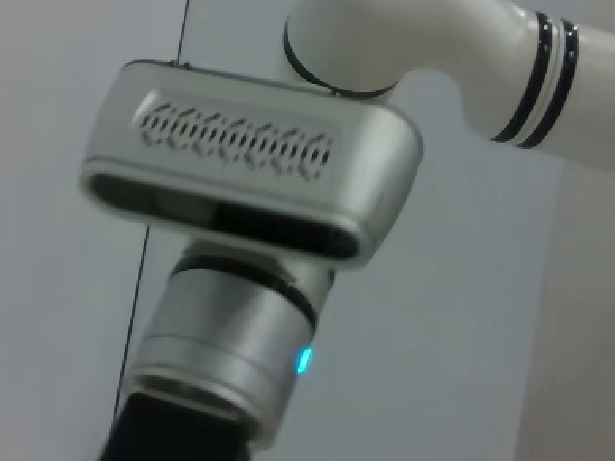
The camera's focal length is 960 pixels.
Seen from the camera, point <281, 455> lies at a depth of 912 millimetres.
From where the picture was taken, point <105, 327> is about 893 millimetres away.
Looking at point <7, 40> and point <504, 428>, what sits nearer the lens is point <7, 40>.
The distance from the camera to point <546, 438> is 1517 millimetres.
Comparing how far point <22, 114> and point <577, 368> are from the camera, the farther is point <577, 368>.
